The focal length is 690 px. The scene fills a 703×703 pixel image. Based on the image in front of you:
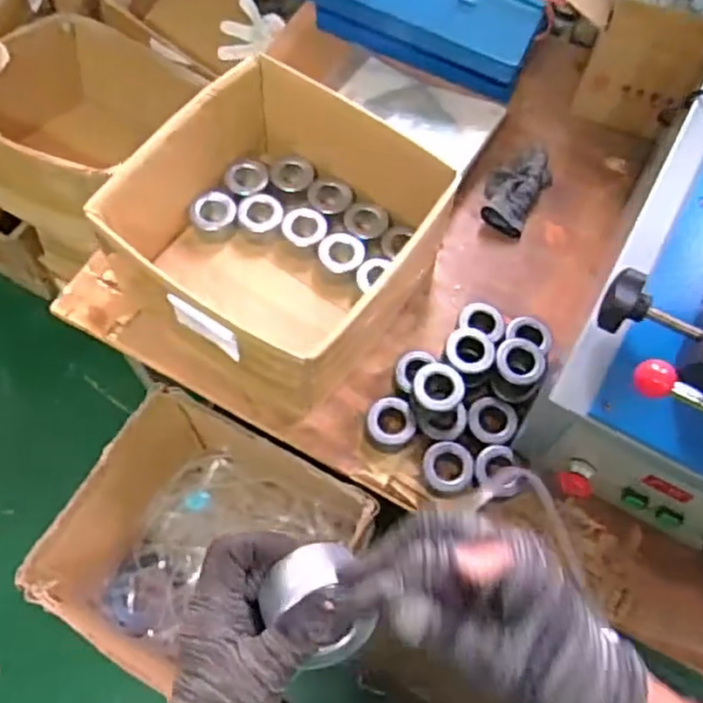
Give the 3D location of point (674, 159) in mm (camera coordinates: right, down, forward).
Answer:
(362, -216, 775)

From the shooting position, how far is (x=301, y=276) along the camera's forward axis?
3.055 feet

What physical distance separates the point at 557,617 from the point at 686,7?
90.2cm

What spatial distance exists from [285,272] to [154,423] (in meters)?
0.262

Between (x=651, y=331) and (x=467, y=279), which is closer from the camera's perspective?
(x=651, y=331)

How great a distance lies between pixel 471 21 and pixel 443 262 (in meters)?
0.324

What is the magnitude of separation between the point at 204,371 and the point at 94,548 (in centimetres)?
26.5

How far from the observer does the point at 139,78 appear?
133.8 cm

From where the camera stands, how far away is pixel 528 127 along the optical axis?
3.525 feet

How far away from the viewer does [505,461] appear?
31.90 inches

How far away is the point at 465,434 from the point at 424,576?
1.782 feet

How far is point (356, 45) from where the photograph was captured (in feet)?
3.677

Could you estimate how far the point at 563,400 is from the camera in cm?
71.6

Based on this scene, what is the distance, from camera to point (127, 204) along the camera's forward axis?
810 mm

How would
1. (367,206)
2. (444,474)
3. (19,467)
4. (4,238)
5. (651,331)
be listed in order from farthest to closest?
(19,467)
(4,238)
(367,206)
(444,474)
(651,331)

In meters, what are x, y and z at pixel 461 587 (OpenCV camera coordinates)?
(0.048, 0.103, 0.302)

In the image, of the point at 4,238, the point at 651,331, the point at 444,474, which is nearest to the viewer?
the point at 651,331

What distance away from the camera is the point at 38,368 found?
149.0 cm

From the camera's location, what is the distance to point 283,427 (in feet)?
2.861

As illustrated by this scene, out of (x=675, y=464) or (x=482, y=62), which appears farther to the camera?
(x=482, y=62)

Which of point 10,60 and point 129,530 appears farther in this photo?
point 10,60

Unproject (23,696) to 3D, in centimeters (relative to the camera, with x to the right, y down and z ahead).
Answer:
(-61.6, 64.8, 129.8)

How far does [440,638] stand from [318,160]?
775mm
